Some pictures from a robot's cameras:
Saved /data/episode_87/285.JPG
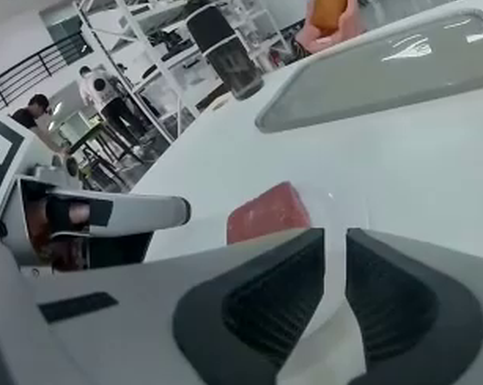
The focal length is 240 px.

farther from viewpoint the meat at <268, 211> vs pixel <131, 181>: Pixel <131, 181>
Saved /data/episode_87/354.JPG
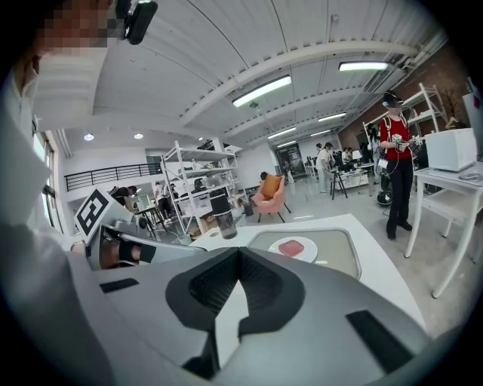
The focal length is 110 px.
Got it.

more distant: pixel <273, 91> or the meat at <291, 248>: Pixel <273, 91>
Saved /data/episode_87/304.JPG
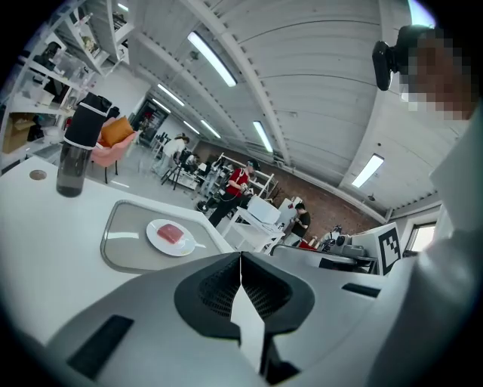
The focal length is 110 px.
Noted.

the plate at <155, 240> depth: 26.2 centimetres
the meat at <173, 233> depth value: 31.8 centimetres
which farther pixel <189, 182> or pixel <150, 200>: Pixel <189, 182>
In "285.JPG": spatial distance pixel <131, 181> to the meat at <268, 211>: 313.8 centimetres
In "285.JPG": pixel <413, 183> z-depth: 14.0 centimetres
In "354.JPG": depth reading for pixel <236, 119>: 338.3 centimetres
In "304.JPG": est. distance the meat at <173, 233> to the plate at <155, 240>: 6.2 centimetres
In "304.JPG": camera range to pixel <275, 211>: 153.9 centimetres
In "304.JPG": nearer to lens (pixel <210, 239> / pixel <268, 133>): Pixel <210, 239>
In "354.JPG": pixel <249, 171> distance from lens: 562.7 centimetres
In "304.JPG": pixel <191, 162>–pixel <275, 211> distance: 462.8 centimetres
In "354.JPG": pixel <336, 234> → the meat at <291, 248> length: 17.3 centimetres
